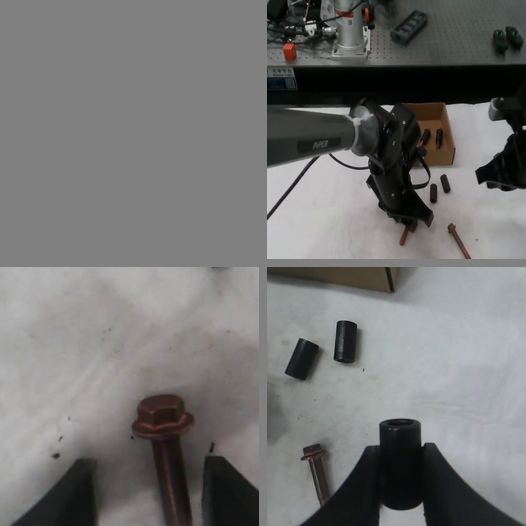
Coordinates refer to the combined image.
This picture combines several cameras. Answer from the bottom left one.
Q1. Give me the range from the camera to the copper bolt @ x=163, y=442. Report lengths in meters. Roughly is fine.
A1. About 0.12 m from the camera.

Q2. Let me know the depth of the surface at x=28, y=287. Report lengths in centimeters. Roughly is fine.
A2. Approximately 11 cm.

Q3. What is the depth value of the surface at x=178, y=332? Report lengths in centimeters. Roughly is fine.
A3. Its depth is about 12 cm.

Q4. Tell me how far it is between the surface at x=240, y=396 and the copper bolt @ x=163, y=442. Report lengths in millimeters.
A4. 35 mm or so.

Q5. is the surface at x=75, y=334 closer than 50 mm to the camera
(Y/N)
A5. N.

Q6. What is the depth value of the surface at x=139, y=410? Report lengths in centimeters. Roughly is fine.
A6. It's 12 cm away.

